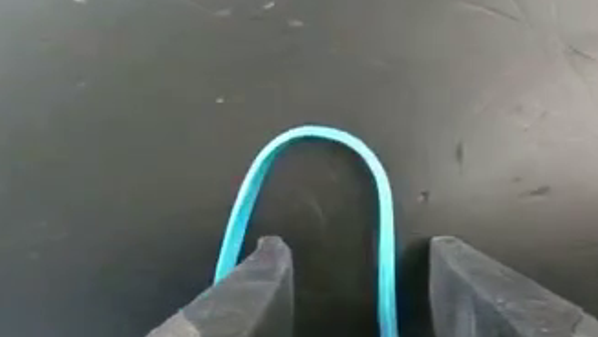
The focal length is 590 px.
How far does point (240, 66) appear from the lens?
11.5 cm

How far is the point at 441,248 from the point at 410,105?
0.03 m

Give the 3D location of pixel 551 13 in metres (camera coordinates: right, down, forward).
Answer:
(0.047, -0.029, 0.108)

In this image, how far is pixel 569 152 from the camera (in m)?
0.11

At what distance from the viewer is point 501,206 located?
0.11 meters

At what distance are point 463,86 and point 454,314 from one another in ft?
0.14

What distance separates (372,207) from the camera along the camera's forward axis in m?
0.11

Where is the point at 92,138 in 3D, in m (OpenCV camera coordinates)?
(-0.041, -0.006, 0.118)

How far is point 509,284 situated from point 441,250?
0.02 metres

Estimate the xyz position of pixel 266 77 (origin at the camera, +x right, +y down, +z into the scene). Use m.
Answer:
(-0.006, -0.017, 0.114)

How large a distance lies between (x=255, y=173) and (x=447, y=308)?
43 mm

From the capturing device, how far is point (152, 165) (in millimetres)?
117

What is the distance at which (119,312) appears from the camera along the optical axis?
119 mm

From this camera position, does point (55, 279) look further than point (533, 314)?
Yes

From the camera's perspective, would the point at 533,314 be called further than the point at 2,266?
No

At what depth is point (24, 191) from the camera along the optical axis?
0.12 metres

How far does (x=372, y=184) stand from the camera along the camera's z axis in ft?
0.37

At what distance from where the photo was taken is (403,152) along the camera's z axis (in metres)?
0.11

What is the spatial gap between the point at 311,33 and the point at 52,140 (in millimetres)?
56

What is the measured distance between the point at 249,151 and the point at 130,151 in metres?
0.02
